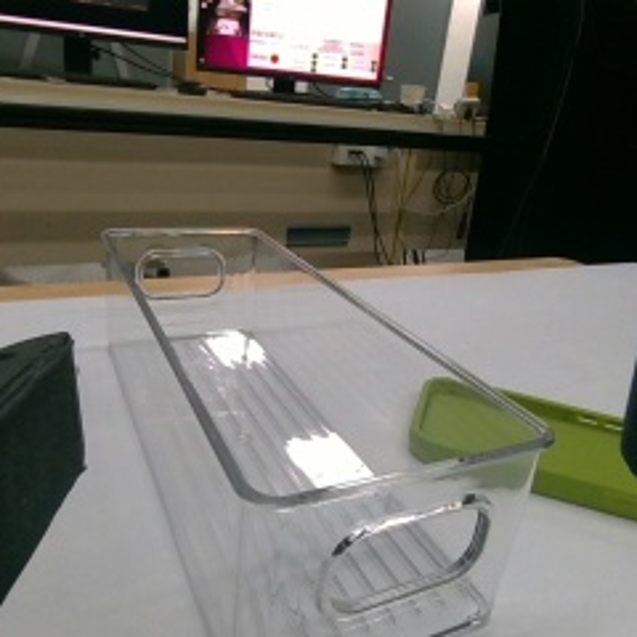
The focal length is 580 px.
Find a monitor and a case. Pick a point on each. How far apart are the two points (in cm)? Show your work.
Monitor: at (287, 41), depth ≈ 182.7 cm
Case: at (341, 537), depth ≈ 14.8 cm
Gap in the image plane ≈ 93.7 cm
Depth gap = 182.7 - 14.8 = 167.9 cm
Distance = √(gap in the image plane² + depth gap²) = √(93.7² + 167.9²) = 192.3 cm
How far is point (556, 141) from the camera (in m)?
1.509
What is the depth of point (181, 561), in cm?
21.2
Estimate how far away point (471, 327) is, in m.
0.457
